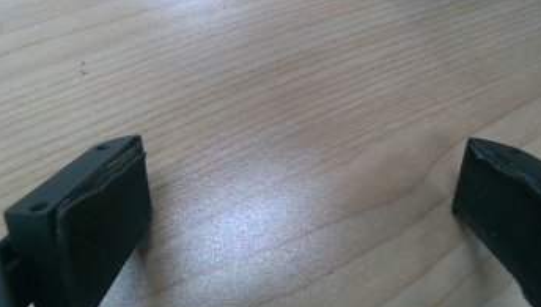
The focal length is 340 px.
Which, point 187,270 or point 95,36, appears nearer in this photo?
point 187,270

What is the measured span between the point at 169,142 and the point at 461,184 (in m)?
0.08

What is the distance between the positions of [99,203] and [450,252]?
89mm

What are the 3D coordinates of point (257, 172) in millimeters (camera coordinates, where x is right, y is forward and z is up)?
(-4, 102, -6)

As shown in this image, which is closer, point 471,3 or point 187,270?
point 187,270

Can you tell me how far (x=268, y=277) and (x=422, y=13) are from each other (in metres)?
0.11

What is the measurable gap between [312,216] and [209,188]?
3.1cm

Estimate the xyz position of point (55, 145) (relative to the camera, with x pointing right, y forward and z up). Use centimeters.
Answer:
(-6.5, 10.5, 0.2)

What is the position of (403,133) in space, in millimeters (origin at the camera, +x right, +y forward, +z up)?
(43, 109, 7)

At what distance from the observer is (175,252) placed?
0.09 metres

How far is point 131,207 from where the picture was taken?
0.261 feet

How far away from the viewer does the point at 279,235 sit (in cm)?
9.4

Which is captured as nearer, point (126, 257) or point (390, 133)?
point (126, 257)

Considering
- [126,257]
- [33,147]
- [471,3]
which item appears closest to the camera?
[126,257]

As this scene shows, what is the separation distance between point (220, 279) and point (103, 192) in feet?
0.12

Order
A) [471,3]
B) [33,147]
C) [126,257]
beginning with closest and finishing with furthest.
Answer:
1. [126,257]
2. [33,147]
3. [471,3]

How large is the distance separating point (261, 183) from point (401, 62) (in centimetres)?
6.7

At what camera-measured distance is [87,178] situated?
69 mm

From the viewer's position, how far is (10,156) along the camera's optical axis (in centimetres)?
10.3

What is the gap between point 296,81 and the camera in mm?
117

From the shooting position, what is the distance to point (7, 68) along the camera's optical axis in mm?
117

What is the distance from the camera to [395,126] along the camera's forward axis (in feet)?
0.36

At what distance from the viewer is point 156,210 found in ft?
0.32
